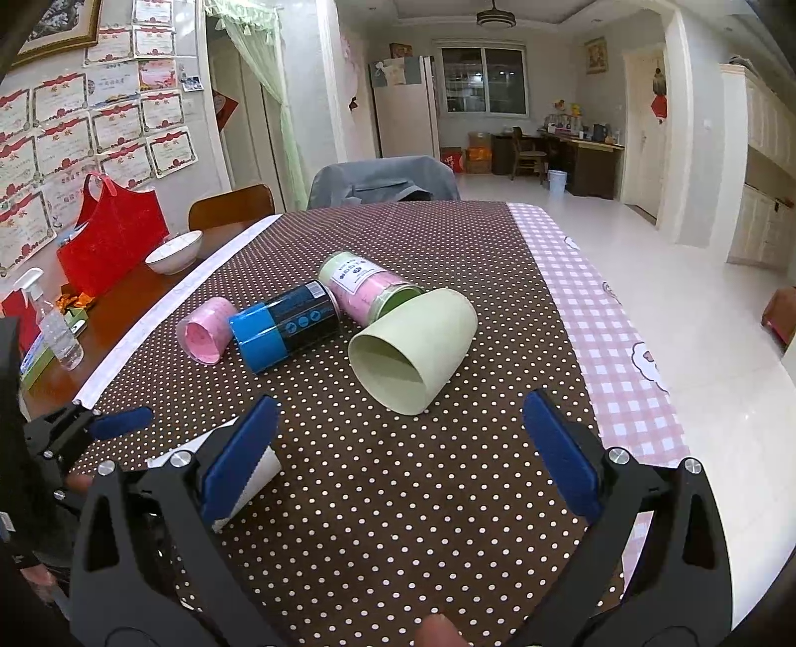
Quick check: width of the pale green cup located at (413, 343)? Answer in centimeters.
7.2cm
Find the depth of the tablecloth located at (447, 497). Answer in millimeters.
184mm
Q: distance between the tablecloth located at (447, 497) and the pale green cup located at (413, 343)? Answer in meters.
0.115m
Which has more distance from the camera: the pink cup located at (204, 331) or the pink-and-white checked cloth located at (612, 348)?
The pink cup
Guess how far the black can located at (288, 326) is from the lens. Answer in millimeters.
288mm
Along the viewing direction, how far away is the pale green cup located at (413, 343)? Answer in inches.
8.4in
